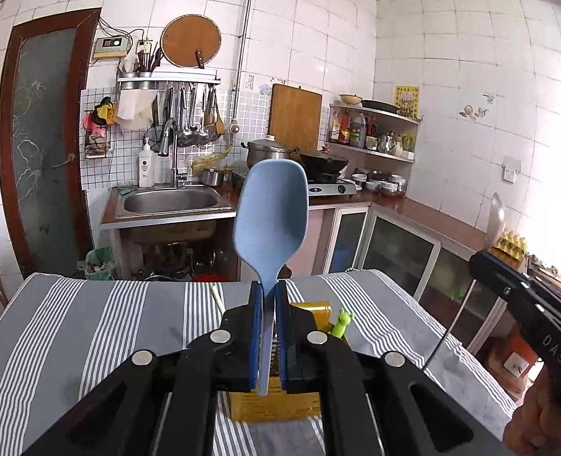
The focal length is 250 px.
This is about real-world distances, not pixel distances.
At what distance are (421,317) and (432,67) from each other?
6.450ft

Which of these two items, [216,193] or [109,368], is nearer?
[109,368]

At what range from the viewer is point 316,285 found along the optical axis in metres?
0.617

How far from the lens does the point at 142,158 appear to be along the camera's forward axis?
3.924ft

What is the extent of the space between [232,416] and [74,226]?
4.946ft

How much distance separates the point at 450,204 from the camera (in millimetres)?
1570

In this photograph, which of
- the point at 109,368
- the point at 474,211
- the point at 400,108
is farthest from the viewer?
the point at 400,108

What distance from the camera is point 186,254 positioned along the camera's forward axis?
4.816 ft

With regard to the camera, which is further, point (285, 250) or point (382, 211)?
point (382, 211)

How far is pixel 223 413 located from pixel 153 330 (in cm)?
20.9

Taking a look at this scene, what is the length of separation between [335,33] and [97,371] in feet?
7.700

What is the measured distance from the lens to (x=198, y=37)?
1.104 metres

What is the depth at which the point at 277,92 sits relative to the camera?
1.516 m

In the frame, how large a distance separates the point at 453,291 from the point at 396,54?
196.4 centimetres

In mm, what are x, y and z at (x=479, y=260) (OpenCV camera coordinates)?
(138, 22, 132)

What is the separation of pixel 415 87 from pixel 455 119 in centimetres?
45.0

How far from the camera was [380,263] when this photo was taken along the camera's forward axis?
158.8 centimetres

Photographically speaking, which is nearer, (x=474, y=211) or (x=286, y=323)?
(x=286, y=323)

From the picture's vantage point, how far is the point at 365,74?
73.54 inches

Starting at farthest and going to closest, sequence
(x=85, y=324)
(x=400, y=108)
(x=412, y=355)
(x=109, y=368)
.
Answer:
(x=400, y=108) > (x=412, y=355) > (x=85, y=324) > (x=109, y=368)

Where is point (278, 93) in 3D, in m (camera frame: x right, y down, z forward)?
(-0.006, -0.909, 1.521)

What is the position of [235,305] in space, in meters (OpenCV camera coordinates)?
(-0.094, 0.164, 0.511)

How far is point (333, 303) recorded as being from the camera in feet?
1.823
